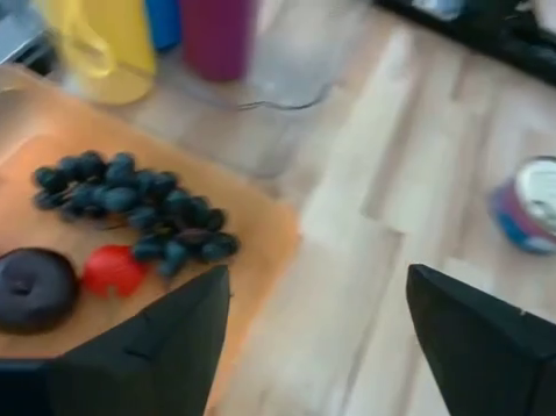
**Of the two upright gridlines in a rule-of-thirds overlay, which one, left or right, is closer to the red pepper-like fruit at pixel [114, 272]?
(a) right
(b) left**
(b) left

**Seen from the wrist camera, if the gripper carried a box over to the red pepper-like fruit at pixel [114, 272], which way would the gripper move, left or right?
(a) left
(b) right**
(a) left

